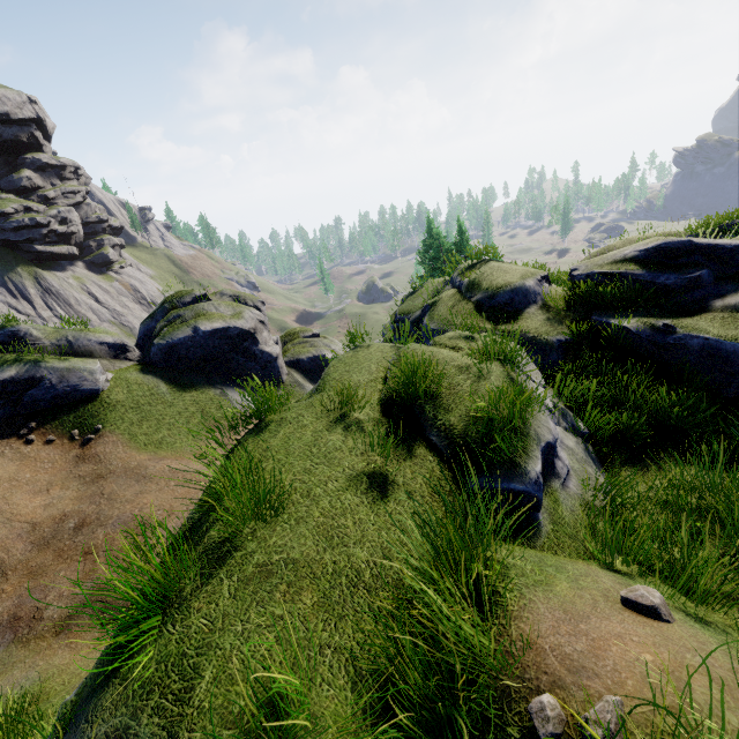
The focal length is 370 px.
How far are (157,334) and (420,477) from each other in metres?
16.7

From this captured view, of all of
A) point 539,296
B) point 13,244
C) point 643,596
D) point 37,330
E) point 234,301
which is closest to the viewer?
point 643,596

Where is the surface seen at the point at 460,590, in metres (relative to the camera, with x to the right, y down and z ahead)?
(0.75, 1.84, 3.07)

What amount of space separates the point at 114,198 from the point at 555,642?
102m

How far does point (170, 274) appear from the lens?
251 ft

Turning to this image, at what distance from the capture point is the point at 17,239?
42938 mm

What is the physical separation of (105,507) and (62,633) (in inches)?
149

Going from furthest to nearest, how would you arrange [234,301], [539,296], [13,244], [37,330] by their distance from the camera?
[13,244] → [234,301] → [37,330] → [539,296]

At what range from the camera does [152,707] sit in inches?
91.9

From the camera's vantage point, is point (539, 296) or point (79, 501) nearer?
point (539, 296)

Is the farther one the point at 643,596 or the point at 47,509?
the point at 47,509

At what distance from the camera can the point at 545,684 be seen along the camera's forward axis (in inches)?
89.9

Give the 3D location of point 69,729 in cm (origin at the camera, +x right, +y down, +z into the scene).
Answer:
(-210, 253, 260)

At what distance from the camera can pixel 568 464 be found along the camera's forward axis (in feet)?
18.7

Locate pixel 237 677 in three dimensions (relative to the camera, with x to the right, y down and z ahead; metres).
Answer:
(-0.80, 1.85, 2.23)

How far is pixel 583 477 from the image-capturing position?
18.9 ft

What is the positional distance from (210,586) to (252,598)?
419mm

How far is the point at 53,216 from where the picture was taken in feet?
154

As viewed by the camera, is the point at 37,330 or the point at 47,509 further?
the point at 37,330

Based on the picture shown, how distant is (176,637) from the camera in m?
2.72

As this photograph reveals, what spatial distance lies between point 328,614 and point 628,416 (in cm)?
658

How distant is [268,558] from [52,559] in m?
9.87

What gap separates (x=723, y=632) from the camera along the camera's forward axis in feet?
9.93
